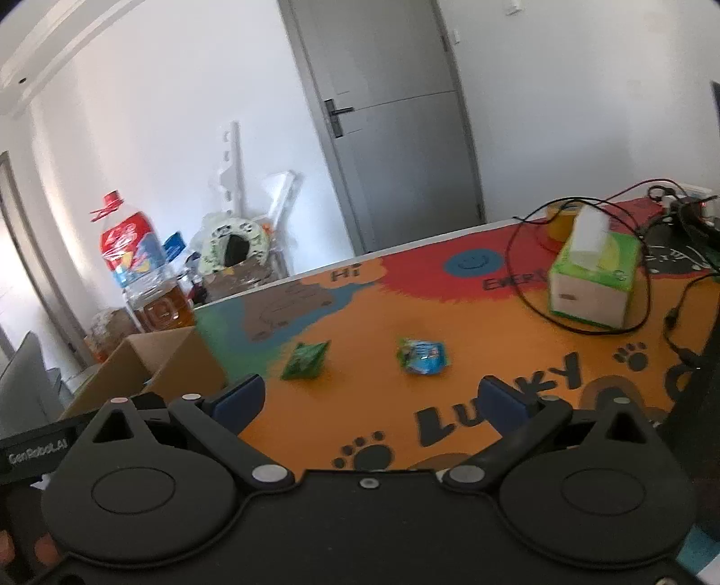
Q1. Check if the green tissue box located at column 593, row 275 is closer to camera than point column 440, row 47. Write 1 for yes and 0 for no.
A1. 1

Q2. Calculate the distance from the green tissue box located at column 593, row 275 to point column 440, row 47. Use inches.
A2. around 73 inches

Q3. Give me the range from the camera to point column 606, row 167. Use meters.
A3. around 0.75 meters

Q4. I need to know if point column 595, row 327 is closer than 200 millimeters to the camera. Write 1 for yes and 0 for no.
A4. 0

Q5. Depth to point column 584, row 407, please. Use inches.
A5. around 9 inches

